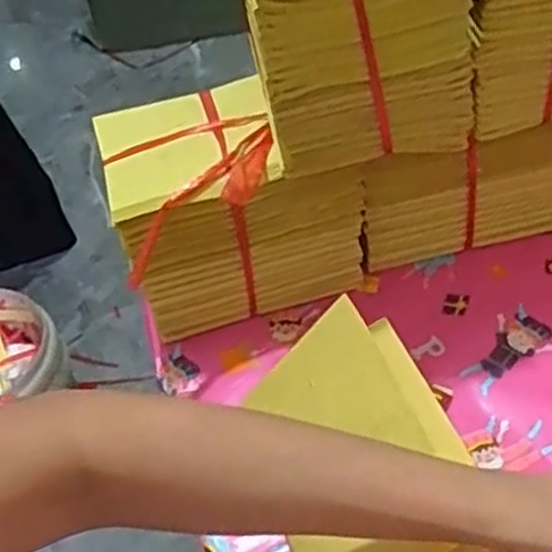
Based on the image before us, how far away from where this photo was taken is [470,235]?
0.601 metres

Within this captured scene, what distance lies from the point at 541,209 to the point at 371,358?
209 mm

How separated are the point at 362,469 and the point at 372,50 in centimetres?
22.9

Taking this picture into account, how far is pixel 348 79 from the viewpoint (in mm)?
444

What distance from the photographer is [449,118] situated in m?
0.477

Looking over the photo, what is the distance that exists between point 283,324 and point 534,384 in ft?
0.612

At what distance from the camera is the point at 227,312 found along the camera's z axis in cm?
58.3

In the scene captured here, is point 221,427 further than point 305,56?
No

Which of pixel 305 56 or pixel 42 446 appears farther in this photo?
pixel 305 56

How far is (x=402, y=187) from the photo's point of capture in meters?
0.552

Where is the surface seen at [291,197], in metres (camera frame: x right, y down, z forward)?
(0.011, -0.051, 0.517)

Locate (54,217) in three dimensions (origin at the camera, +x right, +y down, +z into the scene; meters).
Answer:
(-0.477, -0.126, 1.757)

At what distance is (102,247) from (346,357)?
4.267ft

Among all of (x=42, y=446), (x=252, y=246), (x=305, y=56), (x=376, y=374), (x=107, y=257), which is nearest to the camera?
(x=42, y=446)

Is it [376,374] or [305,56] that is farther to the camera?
[376,374]

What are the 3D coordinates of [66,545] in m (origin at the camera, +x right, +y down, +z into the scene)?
(-0.329, 0.427, 1.253)

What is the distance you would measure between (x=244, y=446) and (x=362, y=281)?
28.6cm

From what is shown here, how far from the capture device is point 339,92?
1.475ft

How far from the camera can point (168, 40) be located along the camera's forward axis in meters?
2.167

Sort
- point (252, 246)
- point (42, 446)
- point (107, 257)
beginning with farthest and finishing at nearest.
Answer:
1. point (107, 257)
2. point (252, 246)
3. point (42, 446)

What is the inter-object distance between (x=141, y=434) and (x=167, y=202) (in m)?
0.207

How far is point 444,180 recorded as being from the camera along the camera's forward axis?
0.553 metres

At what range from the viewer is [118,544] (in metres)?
1.233
